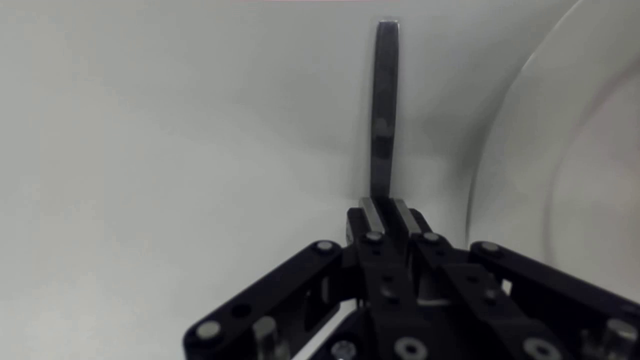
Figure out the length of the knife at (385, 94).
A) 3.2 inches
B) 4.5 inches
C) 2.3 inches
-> A
